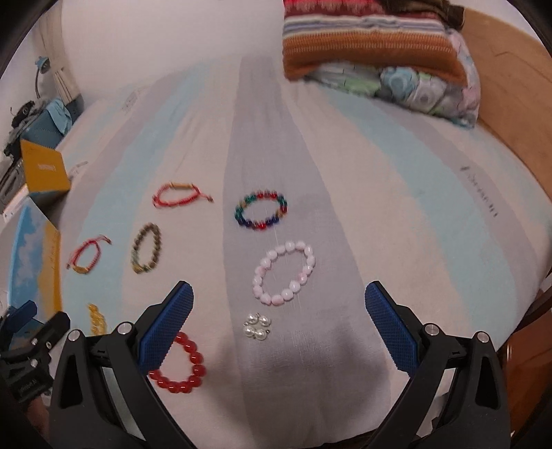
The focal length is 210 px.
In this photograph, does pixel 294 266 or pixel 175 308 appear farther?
pixel 294 266

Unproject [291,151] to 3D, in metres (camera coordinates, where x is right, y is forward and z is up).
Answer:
(0.018, 0.371, 0.135)

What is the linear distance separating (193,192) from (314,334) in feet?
0.86

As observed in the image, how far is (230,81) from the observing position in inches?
26.37

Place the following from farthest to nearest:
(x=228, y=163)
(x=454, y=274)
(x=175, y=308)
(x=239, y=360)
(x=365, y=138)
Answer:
(x=365, y=138) → (x=228, y=163) → (x=454, y=274) → (x=239, y=360) → (x=175, y=308)

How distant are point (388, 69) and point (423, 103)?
161mm

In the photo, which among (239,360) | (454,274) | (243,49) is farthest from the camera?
(243,49)

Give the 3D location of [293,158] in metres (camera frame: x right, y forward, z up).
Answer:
(0.021, 0.356, 0.116)

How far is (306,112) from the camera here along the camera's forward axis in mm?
493

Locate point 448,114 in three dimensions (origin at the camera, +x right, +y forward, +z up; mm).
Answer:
(605, 508, 402)

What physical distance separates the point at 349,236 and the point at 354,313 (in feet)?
0.32

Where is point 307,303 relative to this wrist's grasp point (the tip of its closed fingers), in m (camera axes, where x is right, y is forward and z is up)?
(0.026, 0.083, -0.045)

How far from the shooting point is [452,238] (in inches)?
9.76

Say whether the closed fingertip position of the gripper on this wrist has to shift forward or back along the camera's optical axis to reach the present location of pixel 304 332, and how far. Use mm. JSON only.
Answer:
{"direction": "forward", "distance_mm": 65}

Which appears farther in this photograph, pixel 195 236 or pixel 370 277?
pixel 195 236

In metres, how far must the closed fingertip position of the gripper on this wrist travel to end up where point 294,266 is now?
0.11

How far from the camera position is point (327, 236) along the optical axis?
26.0 cm

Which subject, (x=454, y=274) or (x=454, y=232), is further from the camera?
(x=454, y=232)

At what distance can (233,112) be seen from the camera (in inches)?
19.86

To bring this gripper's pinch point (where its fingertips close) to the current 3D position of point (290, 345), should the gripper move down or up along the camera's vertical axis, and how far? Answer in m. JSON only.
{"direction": "down", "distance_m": 0.083}

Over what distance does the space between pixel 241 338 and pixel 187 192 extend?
229 mm

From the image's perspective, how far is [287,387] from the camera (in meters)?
0.16

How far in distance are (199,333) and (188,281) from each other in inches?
2.45

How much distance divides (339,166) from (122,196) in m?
0.40

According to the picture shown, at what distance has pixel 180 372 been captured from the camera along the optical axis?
0.16m

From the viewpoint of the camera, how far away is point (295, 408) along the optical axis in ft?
0.48

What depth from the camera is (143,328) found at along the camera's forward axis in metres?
0.06
